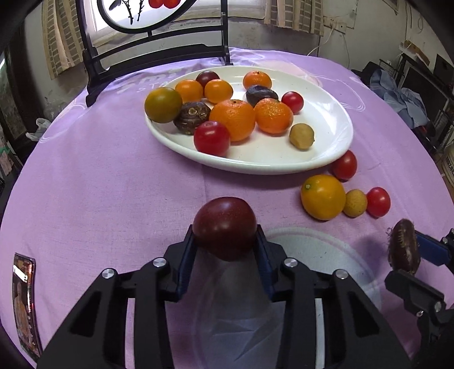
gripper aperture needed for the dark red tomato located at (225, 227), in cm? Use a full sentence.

To grasp the dark red tomato located at (225, 227), the gripper must open about 3.8 cm.

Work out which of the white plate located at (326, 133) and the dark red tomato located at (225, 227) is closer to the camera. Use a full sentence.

The nearer to the camera, of the white plate located at (326, 133) and the dark red tomato located at (225, 227), is the dark red tomato.

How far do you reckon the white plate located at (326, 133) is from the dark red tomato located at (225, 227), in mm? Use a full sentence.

The distance of the white plate located at (326, 133) from the dark red tomato located at (225, 227) is about 176 mm.

